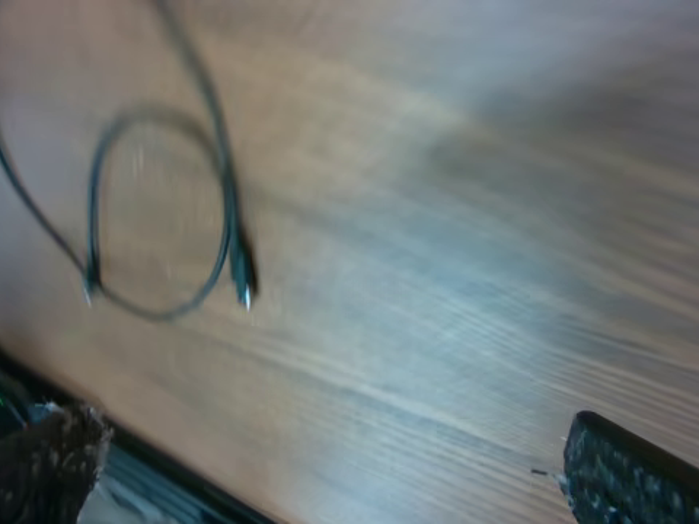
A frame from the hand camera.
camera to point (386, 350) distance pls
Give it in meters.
0.269
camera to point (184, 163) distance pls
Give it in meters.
0.272
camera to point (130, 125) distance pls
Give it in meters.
0.277
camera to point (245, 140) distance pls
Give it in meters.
0.248
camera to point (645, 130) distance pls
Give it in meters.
0.174
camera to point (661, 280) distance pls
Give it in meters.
0.194
